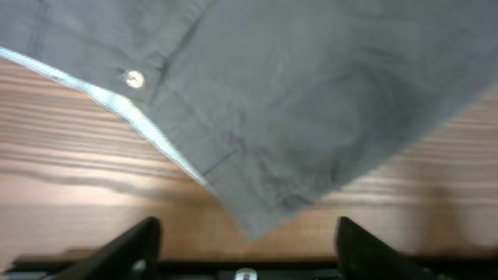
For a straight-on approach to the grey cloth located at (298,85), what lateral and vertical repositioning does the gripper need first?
Right 48 millimeters, up 11 millimeters

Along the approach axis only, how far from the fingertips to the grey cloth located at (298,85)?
177 millimeters

